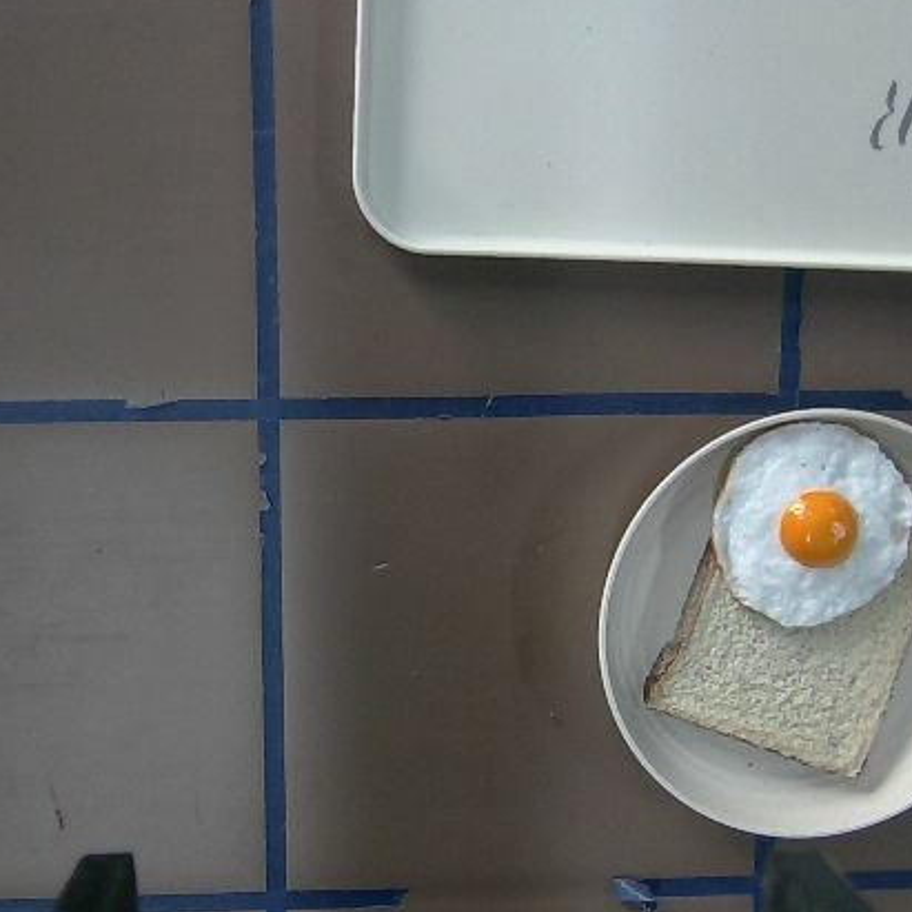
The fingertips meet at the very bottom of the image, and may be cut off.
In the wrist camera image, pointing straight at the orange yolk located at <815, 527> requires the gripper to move up.
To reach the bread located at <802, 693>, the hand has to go right.
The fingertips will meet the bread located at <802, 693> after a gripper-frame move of 18.9 cm right, 6.3 cm down and 31.1 cm forward.
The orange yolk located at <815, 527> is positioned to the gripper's right.
